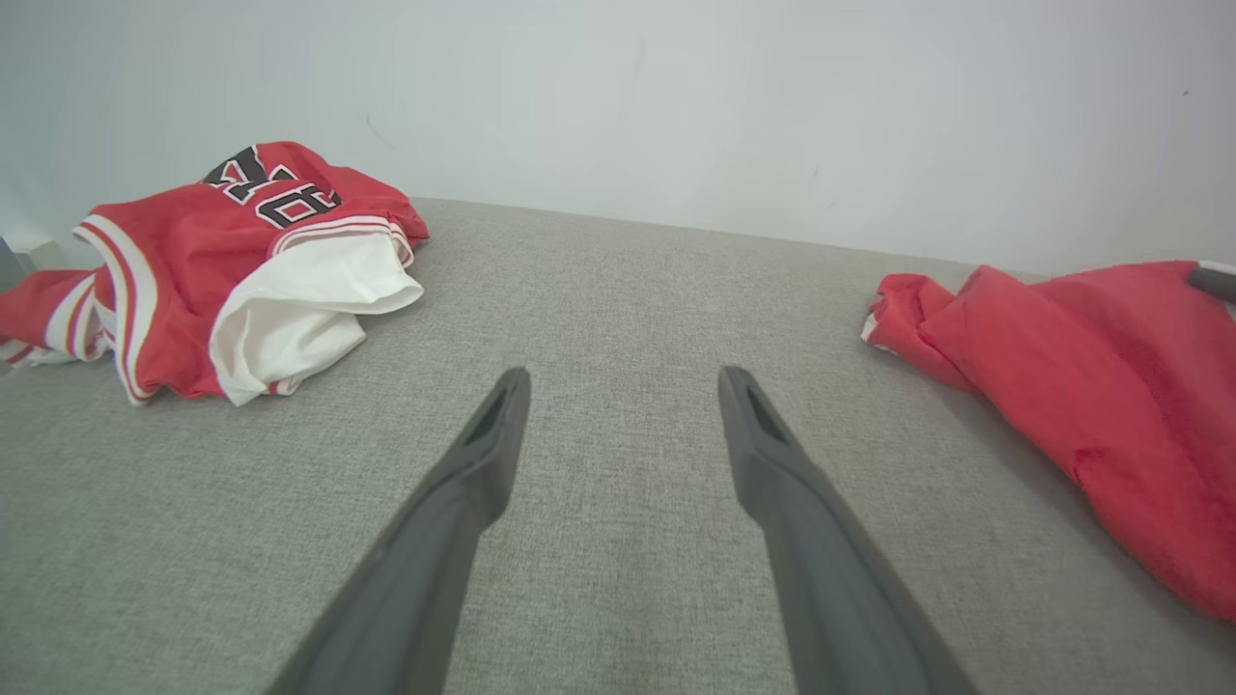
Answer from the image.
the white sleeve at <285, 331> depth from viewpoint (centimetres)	21.5
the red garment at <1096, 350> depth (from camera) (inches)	8.9
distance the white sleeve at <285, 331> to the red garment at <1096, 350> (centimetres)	40.1
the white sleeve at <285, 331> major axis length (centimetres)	11.3
